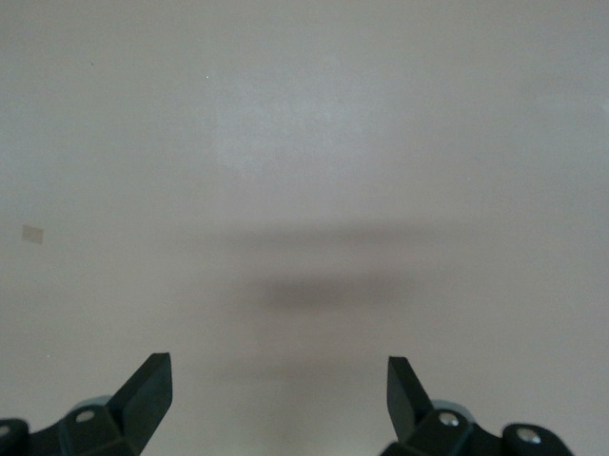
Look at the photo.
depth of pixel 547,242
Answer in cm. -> It's about 54 cm away.
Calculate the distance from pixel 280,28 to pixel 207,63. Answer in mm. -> About 108 mm, straight-line.
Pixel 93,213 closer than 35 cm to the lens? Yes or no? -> no
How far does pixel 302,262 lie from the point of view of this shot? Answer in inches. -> I'd estimate 21 in.
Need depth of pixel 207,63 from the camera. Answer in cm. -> 50 cm.
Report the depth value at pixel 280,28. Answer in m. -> 0.49 m from the camera.
